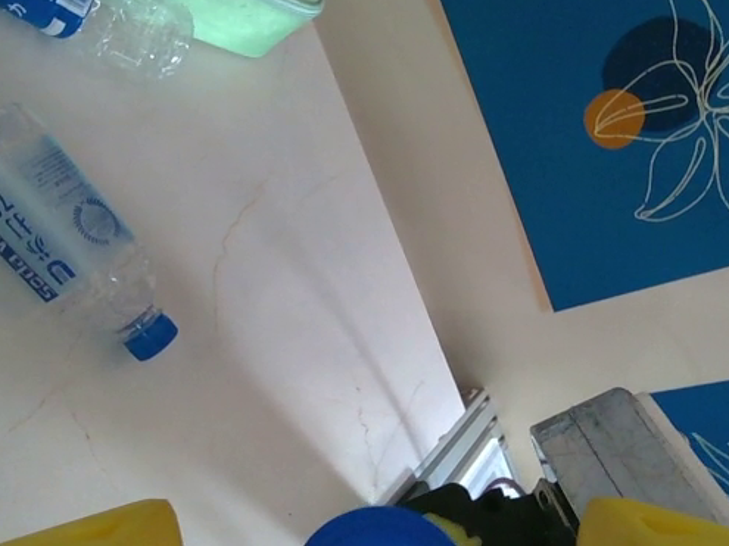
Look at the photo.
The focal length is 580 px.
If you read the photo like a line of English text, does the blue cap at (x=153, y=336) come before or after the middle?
before
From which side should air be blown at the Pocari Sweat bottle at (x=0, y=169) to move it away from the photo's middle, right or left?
right
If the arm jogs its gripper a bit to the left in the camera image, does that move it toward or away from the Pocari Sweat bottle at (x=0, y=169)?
toward
